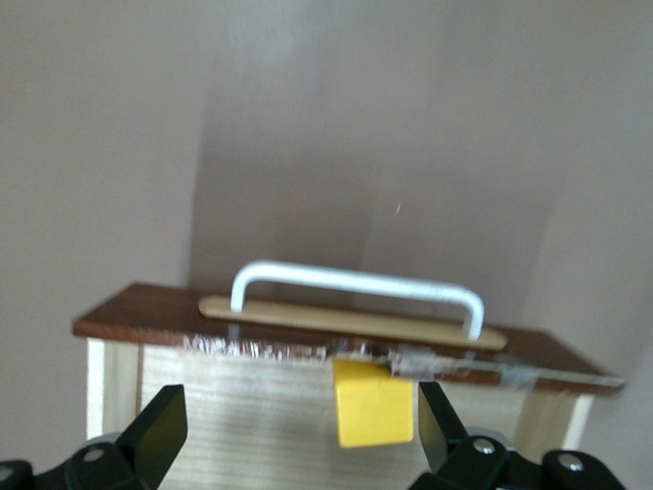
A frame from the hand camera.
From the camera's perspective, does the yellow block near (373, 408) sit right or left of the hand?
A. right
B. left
A

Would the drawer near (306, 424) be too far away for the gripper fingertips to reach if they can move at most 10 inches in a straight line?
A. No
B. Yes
A

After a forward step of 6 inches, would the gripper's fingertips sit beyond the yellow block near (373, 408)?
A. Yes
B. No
A

